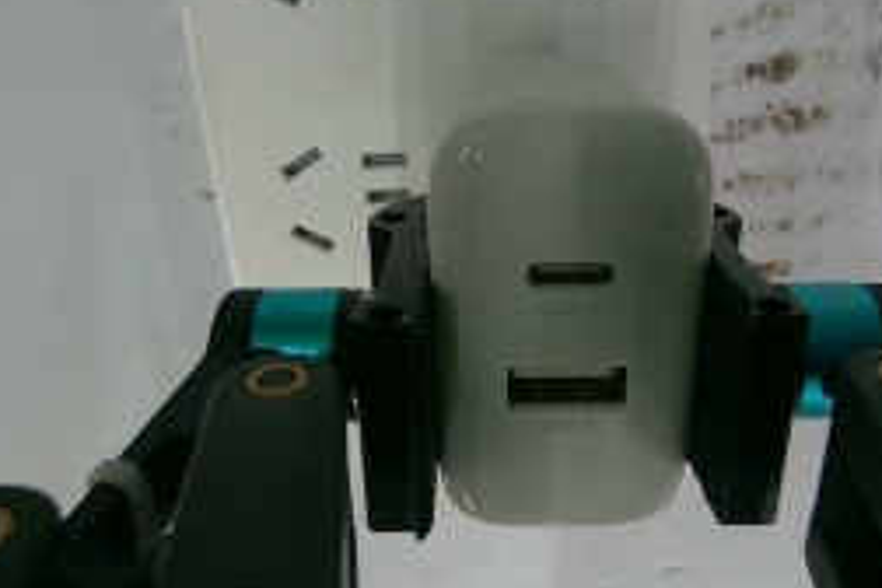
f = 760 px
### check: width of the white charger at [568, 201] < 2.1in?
Yes

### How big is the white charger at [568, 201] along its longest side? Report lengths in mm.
71mm

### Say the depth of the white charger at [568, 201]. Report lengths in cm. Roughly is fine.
9cm

